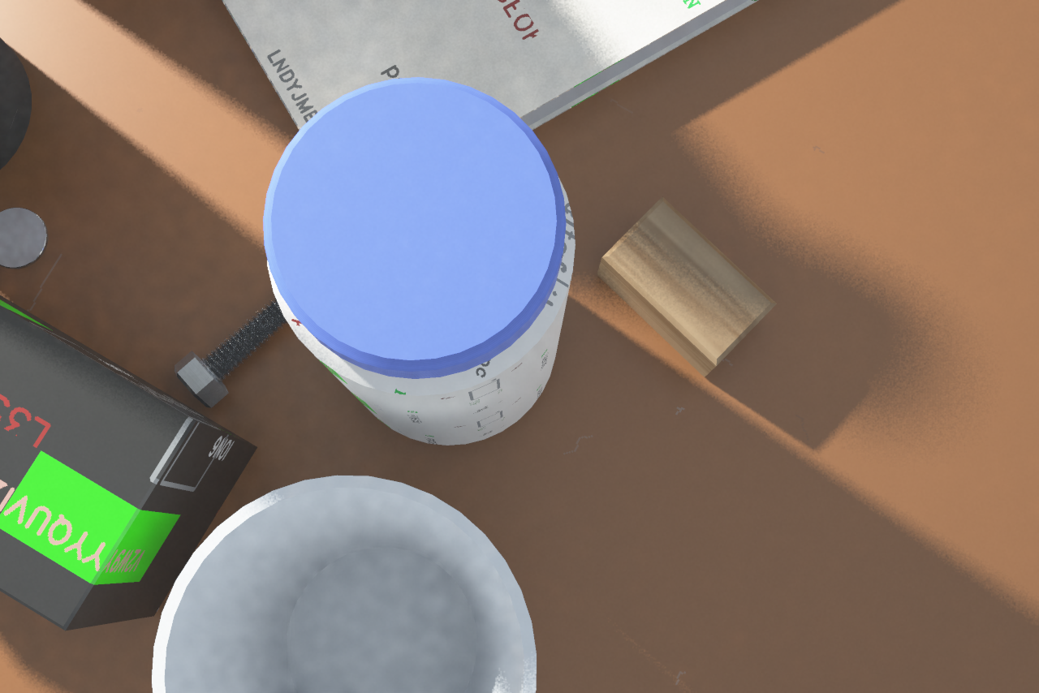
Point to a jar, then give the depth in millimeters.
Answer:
(424, 255), 263 millimeters

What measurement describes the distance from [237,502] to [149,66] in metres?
0.15

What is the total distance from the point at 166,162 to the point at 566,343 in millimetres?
143

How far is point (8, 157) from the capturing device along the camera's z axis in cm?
42.2

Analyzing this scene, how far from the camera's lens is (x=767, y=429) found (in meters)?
0.41

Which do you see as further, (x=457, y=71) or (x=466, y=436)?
(x=457, y=71)

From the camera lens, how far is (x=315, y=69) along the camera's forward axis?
0.41m

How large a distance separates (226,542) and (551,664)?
126mm

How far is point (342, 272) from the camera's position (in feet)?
0.86

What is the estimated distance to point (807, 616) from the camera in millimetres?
401

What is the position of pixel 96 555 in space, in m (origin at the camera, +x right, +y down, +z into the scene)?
(-0.105, 0.052, 0.323)

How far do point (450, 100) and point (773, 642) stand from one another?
215 mm

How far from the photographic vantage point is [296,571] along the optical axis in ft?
1.25

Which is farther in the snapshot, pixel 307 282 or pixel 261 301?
pixel 261 301

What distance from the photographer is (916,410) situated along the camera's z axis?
1.351 feet

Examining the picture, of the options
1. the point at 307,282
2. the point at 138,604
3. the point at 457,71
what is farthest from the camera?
the point at 457,71

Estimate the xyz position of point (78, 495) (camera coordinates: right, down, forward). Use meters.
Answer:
(-0.111, 0.037, 0.325)

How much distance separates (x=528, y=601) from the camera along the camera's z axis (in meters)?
0.40
